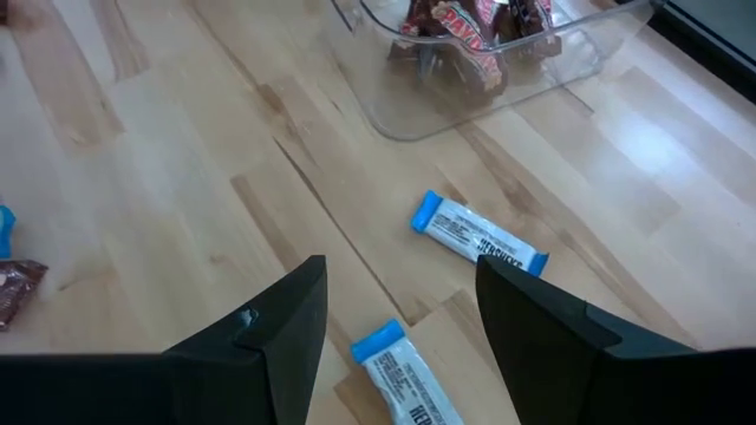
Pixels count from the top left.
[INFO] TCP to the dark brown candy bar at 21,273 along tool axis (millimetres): 105
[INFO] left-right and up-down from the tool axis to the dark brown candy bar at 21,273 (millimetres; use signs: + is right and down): -224, 60
